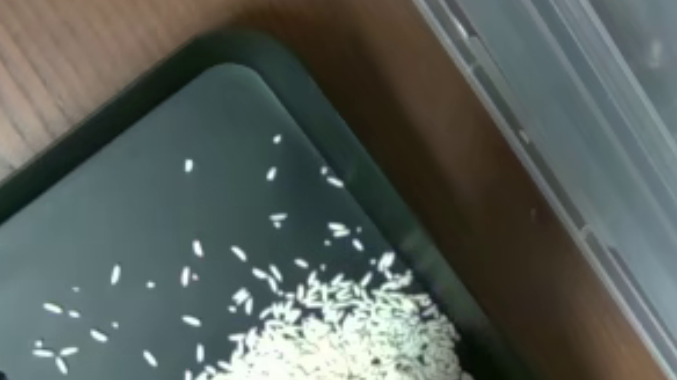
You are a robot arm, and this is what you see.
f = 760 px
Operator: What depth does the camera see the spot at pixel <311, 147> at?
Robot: 28.5 centimeters.
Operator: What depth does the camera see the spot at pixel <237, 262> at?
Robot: 28.5 centimeters.
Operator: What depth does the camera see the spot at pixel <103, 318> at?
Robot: 27.8 centimeters.
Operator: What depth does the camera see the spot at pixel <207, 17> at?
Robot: 27.4 centimeters.
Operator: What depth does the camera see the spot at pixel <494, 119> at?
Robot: 29.8 centimeters.
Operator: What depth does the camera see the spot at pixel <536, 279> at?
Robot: 31.1 centimeters.
